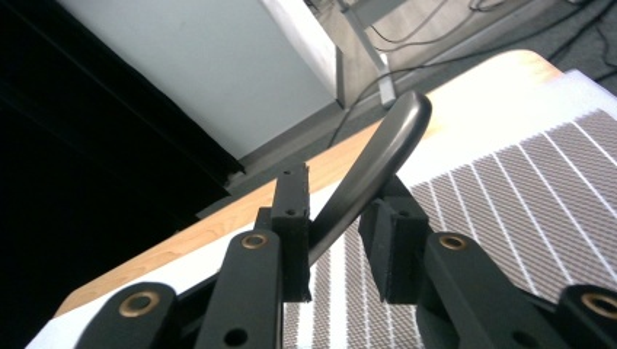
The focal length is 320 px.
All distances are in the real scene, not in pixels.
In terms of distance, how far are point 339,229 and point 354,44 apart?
2422mm

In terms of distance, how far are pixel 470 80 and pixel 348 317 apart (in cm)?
21.4

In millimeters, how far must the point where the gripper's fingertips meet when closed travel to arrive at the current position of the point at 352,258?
97

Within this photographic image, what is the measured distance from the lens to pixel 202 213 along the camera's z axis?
5.460ft

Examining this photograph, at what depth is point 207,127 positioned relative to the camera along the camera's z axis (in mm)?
1879

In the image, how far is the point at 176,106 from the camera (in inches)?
69.81

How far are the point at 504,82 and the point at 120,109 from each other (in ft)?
4.506

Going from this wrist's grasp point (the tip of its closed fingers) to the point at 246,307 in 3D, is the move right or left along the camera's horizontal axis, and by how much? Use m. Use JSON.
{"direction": "left", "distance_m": 0.019}

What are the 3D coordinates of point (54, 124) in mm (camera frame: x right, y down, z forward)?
(-1008, -198, 1249)

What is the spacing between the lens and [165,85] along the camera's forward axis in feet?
5.613

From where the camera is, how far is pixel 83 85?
1.192 metres

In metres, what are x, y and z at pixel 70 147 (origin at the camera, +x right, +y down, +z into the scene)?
(-0.964, -0.107, 1.275)

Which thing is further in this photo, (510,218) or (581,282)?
(510,218)

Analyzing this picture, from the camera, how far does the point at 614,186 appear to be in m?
0.134

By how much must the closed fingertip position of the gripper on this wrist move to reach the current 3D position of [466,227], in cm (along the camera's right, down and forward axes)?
(7.3, 2.1, 5.0)

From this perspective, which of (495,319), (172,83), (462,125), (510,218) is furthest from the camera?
(172,83)

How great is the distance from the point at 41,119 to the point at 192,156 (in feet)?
1.875

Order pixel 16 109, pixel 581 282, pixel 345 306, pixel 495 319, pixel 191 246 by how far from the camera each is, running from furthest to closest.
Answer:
1. pixel 16 109
2. pixel 191 246
3. pixel 345 306
4. pixel 581 282
5. pixel 495 319

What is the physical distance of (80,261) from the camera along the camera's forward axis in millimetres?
1298

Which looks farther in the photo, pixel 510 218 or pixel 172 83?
pixel 172 83

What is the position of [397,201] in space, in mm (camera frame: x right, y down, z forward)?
(24, 7, 84)

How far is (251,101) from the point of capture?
1771 mm

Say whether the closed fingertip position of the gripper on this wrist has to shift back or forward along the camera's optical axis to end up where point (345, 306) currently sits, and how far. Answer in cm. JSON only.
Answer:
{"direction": "forward", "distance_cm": 6.4}

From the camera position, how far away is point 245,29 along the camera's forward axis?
153.0 cm

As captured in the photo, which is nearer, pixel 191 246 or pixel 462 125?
pixel 462 125

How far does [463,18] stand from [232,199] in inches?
61.81

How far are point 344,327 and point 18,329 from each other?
141.2cm
